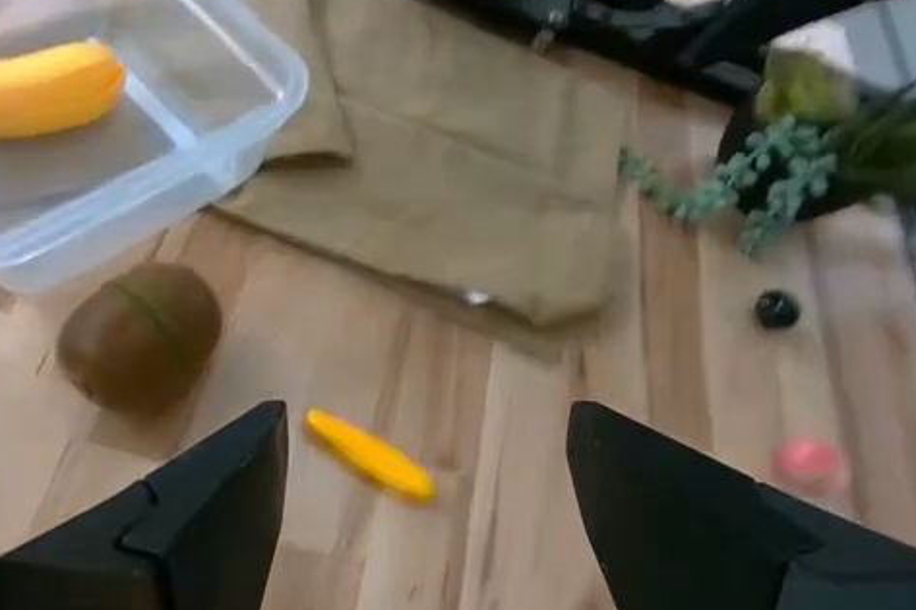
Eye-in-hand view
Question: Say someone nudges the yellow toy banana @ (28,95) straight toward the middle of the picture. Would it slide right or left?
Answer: right

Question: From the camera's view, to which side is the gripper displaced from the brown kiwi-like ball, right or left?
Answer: right

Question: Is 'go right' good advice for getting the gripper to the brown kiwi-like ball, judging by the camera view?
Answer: no

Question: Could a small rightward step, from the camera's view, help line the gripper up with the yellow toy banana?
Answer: no

